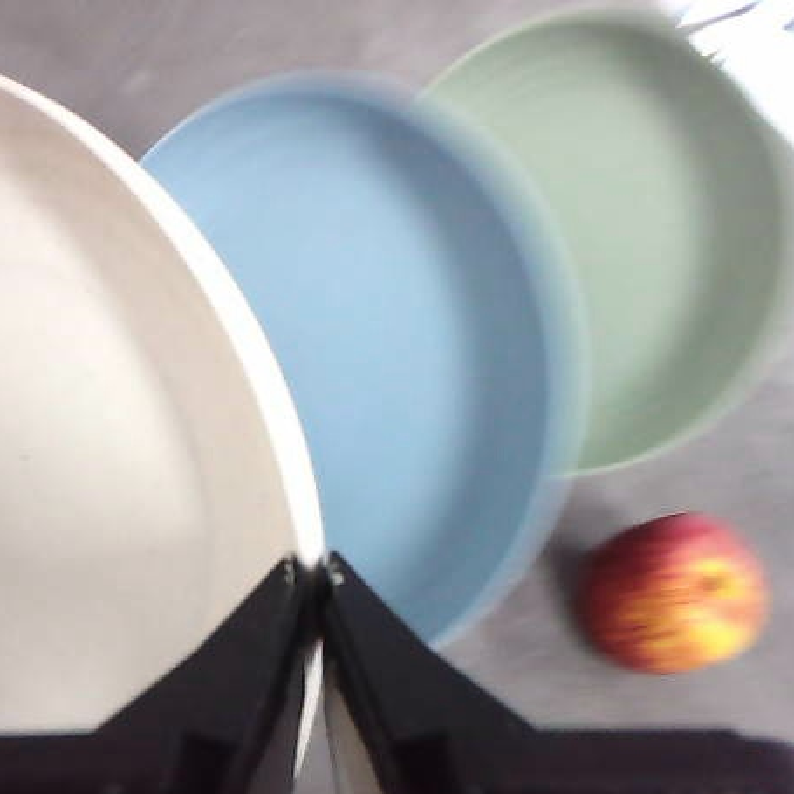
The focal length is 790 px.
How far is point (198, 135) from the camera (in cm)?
27.6
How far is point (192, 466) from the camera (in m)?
0.155
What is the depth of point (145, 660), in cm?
17.2
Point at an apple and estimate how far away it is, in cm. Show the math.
Location: (672, 592)
Opposite edges: (649, 521), (689, 670)
Span in pixels = sqrt((689 - 649)^2 + (670 - 521)^2) = 154 px
Physical span ≈ 6.9 cm
Depth = focal length * physical span / span in pixels = 790 * 6.9 / 154 = 35.4 cm
